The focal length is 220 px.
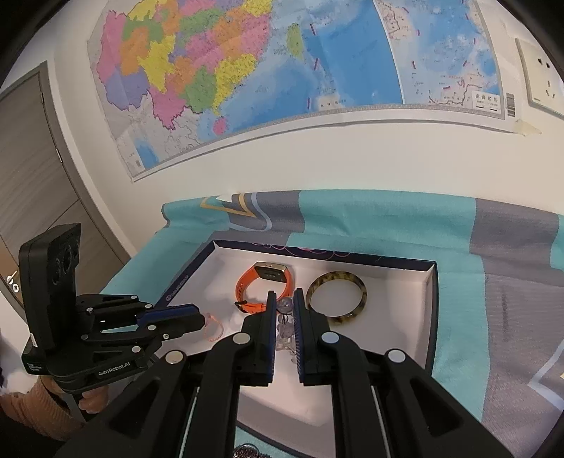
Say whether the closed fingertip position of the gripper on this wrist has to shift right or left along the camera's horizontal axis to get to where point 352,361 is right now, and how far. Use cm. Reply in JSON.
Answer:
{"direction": "right", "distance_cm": 2.2}

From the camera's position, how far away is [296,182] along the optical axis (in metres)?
0.321

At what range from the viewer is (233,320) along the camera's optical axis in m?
0.225

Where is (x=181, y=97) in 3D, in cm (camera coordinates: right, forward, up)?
(-18.4, 29.4, 26.6)

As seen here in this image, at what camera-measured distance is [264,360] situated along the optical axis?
0.070 m

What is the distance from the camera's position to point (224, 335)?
0.698 feet

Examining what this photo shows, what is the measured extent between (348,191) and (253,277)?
171mm

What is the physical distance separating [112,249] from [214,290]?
131.3 cm

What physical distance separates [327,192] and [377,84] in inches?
6.57

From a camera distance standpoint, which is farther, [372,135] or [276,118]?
[276,118]

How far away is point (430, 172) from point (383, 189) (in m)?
0.069

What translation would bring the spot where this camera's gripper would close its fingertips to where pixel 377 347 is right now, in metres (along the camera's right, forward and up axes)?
(0.079, 0.027, -0.053)

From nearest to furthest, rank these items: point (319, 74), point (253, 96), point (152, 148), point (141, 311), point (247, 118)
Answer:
point (141, 311) → point (319, 74) → point (253, 96) → point (247, 118) → point (152, 148)

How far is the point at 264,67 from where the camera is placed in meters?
0.213

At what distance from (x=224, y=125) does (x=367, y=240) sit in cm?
28.3

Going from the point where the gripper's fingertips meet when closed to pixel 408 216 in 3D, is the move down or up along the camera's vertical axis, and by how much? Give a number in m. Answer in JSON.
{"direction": "up", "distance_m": 0.071}

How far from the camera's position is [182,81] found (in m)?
0.268

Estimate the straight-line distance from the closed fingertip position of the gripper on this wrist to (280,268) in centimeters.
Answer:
10.8

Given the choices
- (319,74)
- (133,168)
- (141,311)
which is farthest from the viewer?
(133,168)

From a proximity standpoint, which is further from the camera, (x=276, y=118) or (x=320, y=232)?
(x=320, y=232)

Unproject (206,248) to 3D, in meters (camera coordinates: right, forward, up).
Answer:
(-0.115, 0.307, -0.008)

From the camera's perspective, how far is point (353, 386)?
2.02 inches

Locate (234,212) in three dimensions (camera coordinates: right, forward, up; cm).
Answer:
(-9.4, 40.9, 6.0)

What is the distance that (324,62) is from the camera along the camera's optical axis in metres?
0.182

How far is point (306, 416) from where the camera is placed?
0.423 feet

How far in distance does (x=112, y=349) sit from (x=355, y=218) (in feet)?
0.999

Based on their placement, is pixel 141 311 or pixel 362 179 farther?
pixel 362 179
